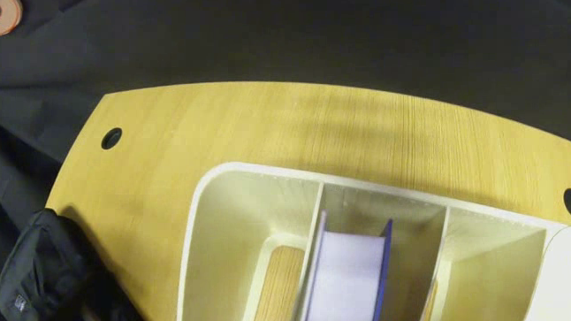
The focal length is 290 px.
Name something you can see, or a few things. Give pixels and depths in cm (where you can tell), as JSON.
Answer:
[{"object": "pale wooden table", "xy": [352, 127], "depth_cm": 40.1}, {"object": "bag", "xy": [38, 278]}]

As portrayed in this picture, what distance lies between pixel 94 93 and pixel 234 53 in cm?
44.9

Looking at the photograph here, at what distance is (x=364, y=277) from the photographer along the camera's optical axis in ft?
0.414

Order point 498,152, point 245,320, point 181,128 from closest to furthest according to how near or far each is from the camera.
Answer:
1. point 245,320
2. point 498,152
3. point 181,128

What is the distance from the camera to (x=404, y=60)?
1.061ft

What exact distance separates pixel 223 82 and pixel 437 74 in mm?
357

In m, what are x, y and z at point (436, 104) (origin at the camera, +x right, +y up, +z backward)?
(0.231, 0.112, -0.395)

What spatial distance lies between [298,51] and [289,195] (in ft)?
0.836

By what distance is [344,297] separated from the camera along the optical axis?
0.399 feet

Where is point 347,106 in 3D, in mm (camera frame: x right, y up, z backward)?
(93, 97, -422)

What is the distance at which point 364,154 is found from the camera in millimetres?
373

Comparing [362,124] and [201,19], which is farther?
[362,124]

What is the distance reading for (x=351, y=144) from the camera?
38.6 centimetres

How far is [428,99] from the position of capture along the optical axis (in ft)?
1.307

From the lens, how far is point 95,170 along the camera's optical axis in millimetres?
478

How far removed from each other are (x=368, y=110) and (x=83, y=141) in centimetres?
60.4

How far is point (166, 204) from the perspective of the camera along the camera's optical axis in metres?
0.394
